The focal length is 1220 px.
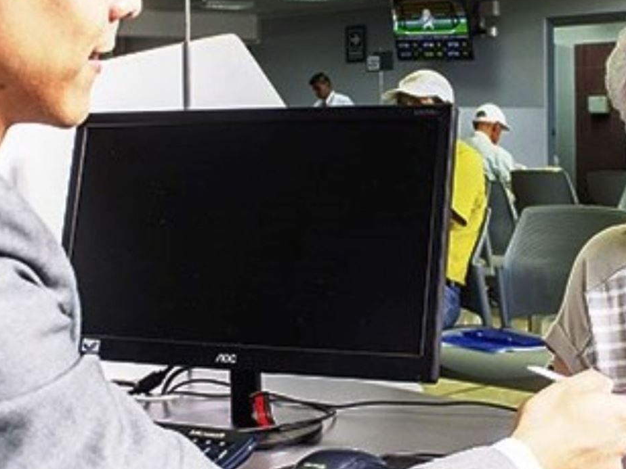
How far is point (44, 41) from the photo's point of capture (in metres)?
0.76

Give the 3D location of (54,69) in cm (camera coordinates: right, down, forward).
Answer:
(-16, -10, 77)

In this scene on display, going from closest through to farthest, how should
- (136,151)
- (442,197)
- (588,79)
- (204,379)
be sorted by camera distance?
(442,197) → (136,151) → (204,379) → (588,79)

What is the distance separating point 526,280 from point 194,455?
298cm

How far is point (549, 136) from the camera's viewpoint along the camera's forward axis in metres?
11.5

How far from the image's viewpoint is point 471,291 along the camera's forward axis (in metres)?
5.17

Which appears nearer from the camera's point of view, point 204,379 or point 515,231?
point 204,379

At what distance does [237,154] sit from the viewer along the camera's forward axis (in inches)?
54.9

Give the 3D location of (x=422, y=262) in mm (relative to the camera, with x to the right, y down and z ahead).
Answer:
(112, 28, 1252)

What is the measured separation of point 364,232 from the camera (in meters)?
1.29

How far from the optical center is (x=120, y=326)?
145 cm

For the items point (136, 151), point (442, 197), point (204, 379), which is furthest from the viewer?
point (204, 379)

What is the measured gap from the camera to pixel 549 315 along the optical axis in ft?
11.9

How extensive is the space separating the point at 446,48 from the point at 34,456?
1181 centimetres

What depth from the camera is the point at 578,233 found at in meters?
3.64

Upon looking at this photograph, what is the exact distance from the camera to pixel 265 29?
1423 cm

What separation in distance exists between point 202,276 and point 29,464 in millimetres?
788

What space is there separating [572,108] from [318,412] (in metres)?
10.4

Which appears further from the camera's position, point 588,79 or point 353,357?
point 588,79

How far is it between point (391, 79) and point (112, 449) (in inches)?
486

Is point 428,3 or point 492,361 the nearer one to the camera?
point 492,361

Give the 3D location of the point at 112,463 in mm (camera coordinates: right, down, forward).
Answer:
(-103, 118, 639)

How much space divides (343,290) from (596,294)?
56 centimetres
